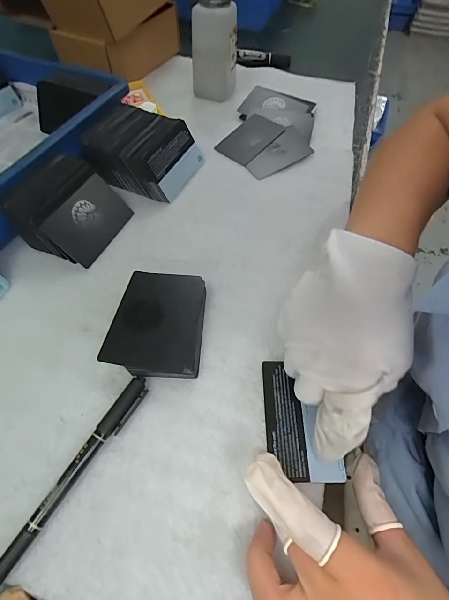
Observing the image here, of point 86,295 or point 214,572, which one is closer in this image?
point 214,572

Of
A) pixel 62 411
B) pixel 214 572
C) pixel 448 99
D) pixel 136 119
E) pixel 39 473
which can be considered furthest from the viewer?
pixel 136 119

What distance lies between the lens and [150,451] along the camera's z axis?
225 millimetres

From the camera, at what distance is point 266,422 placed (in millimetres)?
238

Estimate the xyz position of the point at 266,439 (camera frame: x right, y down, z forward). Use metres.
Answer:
(0.030, 0.101, 0.232)

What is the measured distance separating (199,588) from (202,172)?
38.1cm

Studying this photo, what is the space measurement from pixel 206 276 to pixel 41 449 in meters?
0.19

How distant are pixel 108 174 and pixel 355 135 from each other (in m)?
0.33

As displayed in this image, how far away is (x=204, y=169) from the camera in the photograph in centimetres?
39.0

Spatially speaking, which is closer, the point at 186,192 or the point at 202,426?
the point at 202,426

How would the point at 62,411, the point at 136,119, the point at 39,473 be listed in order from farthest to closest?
the point at 136,119 > the point at 62,411 > the point at 39,473

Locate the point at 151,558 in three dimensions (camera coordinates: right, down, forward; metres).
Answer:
(-0.044, 0.155, 0.192)

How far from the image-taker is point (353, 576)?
0.16 metres

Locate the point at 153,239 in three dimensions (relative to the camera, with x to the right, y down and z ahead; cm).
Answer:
(-7.4, -6.3, 33.1)

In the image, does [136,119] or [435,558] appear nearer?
[435,558]

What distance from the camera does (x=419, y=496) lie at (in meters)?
0.28

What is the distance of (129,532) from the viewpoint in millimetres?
200

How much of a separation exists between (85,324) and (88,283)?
1.73 inches

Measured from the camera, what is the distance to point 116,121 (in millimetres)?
351

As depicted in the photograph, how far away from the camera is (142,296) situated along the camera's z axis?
10.60 inches

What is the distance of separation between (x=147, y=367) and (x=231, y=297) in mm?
101

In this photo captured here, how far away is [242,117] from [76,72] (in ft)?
0.70

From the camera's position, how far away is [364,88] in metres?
0.51
